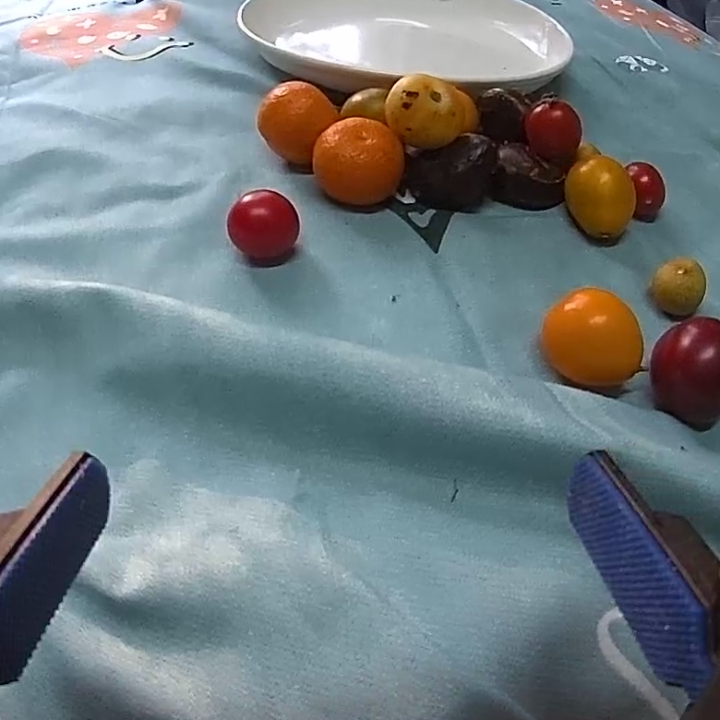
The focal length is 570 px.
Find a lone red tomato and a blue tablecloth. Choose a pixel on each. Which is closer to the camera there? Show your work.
Lone red tomato: pixel (263, 225), depth ≈ 23.7 cm
Blue tablecloth: pixel (245, 447), depth ≈ 17.9 cm
Depths: 17.9 < 23.7
Closer to the camera: blue tablecloth
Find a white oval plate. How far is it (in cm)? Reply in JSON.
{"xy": [406, 27], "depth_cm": 44.8}
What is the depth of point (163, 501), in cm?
16.5
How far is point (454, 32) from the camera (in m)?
0.445
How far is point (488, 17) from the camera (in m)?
0.459
